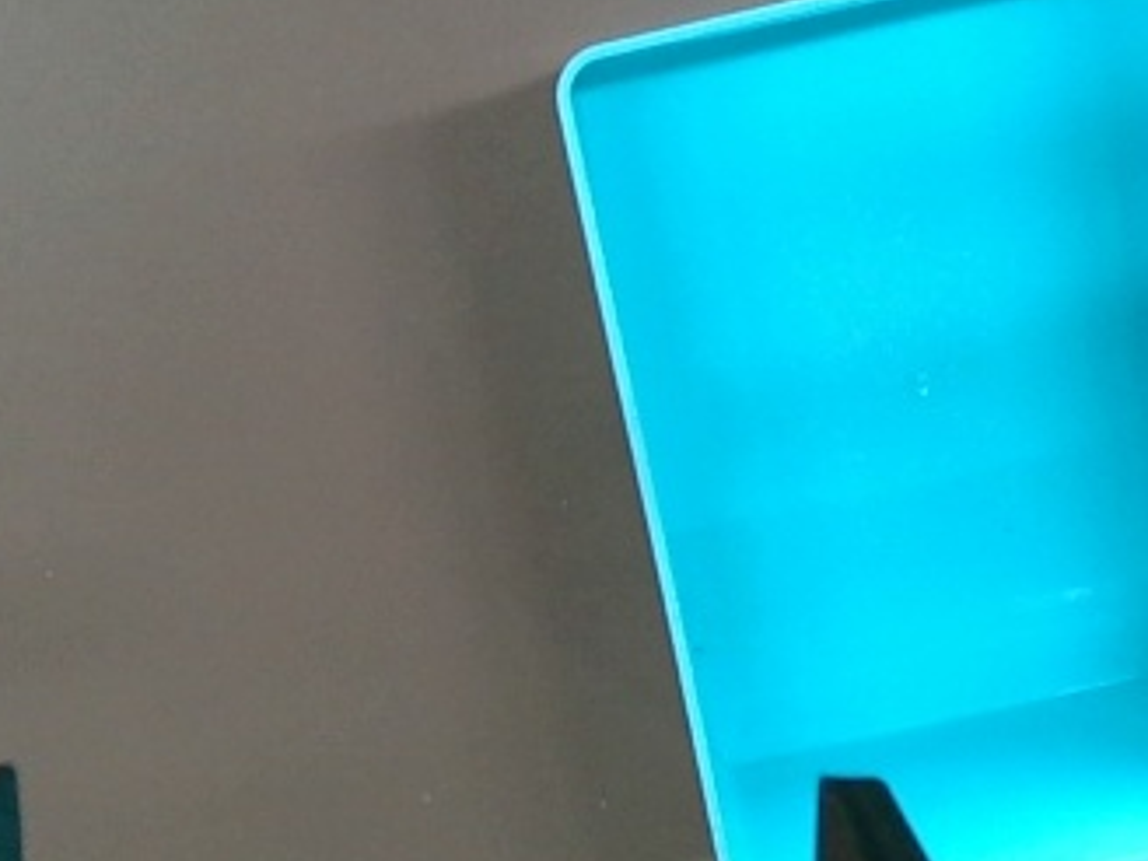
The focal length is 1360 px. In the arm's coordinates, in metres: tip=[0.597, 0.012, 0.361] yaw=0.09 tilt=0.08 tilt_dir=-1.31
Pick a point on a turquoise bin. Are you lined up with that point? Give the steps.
Turquoise bin: at (981, 253)
Where the gripper would land: (468, 286)
Gap right in the picture: about 0.199 m
Gap up in the picture: about 0.009 m
Picture right, in the arm's axes = (cos(yaw), sin(yaw)) = (cos(0.09), sin(0.09)) = (0.996, 0.090)
Picture up, in the arm's axes = (-sin(yaw), cos(yaw)) = (-0.090, 0.996)
Move = gap right * picture right + gap up * picture up = 0.199 * (0.996, 0.090) + 0.009 * (-0.090, 0.996) = (0.197, 0.027) m
Goal = tip + move = (0.597, 0.012) + (0.197, 0.027) = (0.794, 0.039) m
Length of the move = sqrt(0.197^2 + 0.027^2) = 0.199 m
Lined up (within 0.02 m)? 0.199 >= 0.02, so no
